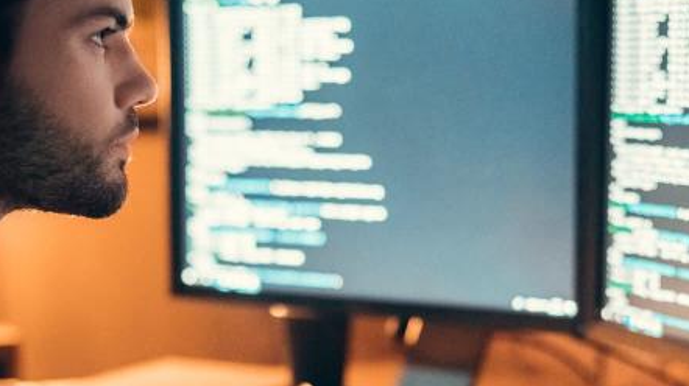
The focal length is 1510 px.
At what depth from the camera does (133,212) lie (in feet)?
7.19

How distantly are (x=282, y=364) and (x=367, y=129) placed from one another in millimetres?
623

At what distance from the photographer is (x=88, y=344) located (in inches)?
88.1

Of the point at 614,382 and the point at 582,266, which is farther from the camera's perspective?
the point at 614,382

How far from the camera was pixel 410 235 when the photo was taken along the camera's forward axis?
1.66 meters

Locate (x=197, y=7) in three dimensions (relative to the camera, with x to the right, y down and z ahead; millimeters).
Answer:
(-171, -216, 1768)

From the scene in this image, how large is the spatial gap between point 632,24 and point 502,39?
0.18m

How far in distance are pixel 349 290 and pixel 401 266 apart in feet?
0.24

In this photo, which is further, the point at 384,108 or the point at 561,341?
the point at 561,341

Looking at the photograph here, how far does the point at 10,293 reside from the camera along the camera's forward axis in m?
2.28

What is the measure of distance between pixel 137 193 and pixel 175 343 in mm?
227

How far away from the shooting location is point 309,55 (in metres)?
1.69

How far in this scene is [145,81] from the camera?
121cm

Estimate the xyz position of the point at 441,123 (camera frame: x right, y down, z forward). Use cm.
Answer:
(11, -7, 162)

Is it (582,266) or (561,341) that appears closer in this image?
(582,266)

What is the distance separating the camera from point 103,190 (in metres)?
1.21

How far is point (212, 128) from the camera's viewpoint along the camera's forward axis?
1.77m

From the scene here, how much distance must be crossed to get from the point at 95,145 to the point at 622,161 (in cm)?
54

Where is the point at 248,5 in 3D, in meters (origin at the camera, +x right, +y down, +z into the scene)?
(-0.11, -0.21, 1.73)

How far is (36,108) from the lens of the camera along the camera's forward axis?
113 cm

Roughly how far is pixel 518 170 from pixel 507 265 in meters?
0.10
